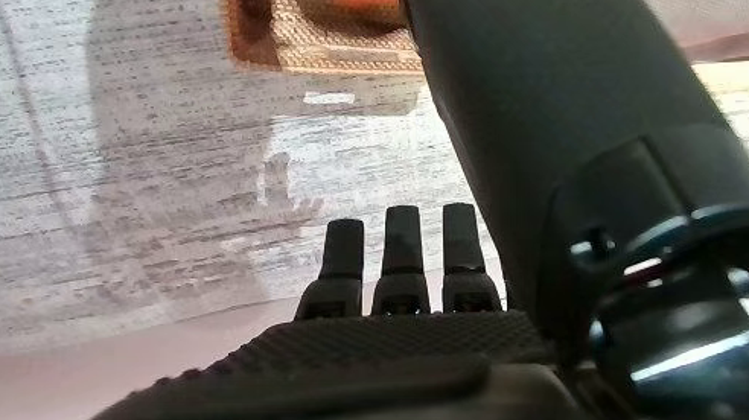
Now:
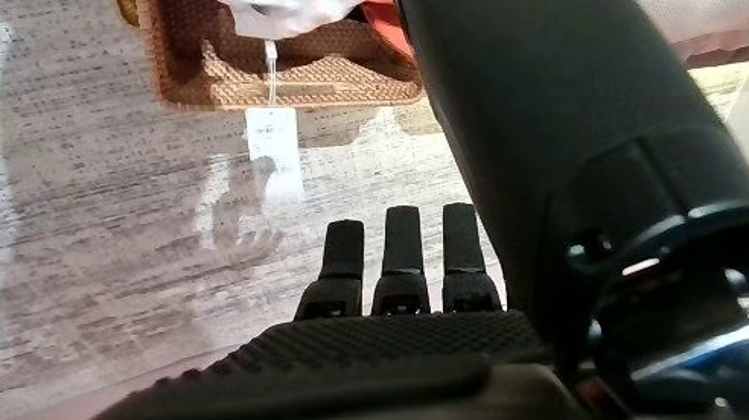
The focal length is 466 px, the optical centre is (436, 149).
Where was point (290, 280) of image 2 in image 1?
hidden
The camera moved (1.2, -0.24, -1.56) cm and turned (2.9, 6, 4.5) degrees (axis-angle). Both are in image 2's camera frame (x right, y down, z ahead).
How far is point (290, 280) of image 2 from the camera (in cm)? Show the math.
Match in image 1: hidden, so can't triangulate
Depth: about 88.9 cm
